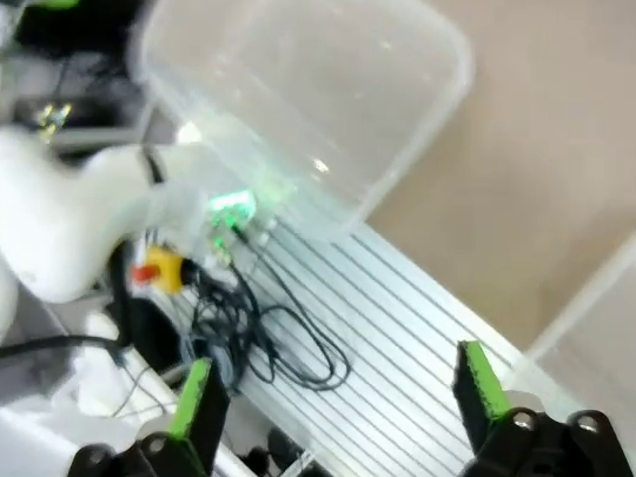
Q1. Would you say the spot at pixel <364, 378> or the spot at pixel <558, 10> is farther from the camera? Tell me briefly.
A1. The spot at pixel <364, 378> is the farther one.

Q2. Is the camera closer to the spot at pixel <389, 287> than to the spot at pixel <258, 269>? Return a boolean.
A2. True

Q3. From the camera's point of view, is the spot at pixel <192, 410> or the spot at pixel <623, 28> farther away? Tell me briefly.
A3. The spot at pixel <623, 28> lies farther out.

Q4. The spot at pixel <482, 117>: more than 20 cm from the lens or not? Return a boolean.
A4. True

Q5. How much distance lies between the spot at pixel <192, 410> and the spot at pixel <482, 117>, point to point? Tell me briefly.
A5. That's roughly 35.2 cm.

